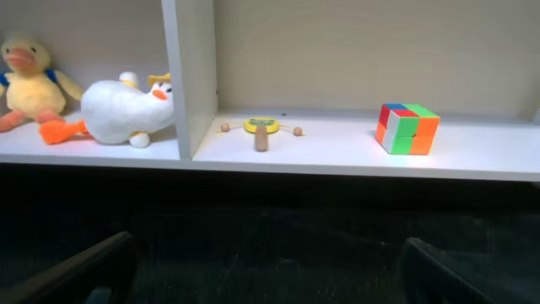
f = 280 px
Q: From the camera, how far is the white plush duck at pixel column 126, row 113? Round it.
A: ~32 centimeters.
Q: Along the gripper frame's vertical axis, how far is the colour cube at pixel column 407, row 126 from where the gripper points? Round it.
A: 5 centimeters down.
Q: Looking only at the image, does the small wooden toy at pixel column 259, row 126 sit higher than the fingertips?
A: Yes.
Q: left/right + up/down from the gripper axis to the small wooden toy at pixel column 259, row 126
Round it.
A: 2 centimeters to the left and 7 centimeters down.
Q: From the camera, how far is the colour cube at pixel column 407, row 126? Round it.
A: ~32 centimeters.
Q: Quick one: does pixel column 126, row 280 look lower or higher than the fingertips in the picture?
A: Lower.
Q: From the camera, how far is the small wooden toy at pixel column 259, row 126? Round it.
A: ~38 centimeters.
